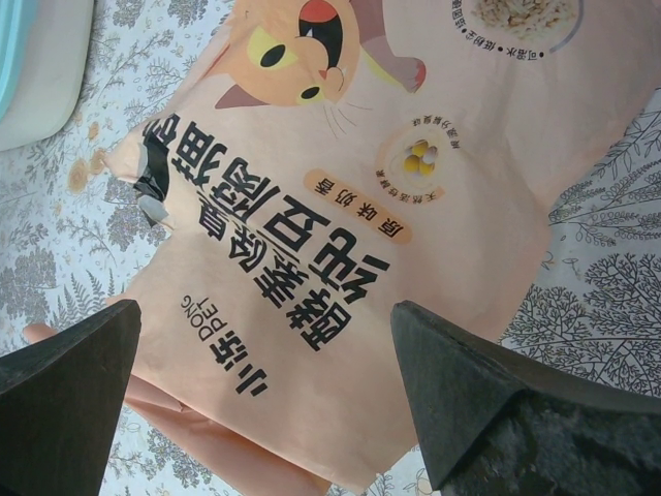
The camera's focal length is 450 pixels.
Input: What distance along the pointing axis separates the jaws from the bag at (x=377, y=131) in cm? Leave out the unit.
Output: 8.8
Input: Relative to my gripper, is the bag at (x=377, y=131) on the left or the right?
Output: right
